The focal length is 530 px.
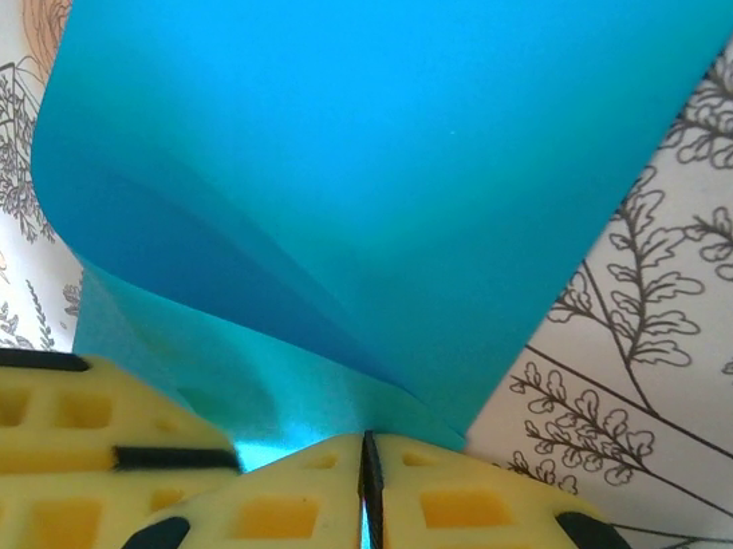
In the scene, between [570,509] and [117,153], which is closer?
[570,509]

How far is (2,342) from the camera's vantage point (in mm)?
182

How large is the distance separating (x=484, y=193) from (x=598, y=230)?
1.4cm

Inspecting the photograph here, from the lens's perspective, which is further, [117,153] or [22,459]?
[117,153]

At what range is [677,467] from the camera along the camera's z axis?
65 millimetres

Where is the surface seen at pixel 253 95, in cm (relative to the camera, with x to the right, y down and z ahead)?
(-1.7, -2.8, 8.0)

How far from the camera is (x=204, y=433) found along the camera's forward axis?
0.319ft

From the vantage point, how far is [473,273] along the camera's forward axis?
71mm

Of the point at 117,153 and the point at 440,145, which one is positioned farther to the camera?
the point at 117,153

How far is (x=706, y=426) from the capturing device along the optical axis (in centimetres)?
6.1

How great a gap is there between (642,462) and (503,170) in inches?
1.62

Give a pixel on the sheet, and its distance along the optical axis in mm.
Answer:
[389,137], 70 mm

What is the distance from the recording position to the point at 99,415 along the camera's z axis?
0.322 feet

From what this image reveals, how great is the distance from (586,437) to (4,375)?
0.321 feet

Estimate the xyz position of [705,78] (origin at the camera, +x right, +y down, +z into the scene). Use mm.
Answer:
(33, -19, 49)

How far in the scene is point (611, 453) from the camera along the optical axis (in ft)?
0.226

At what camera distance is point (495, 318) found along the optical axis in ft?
0.233

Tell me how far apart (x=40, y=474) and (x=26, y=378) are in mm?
24
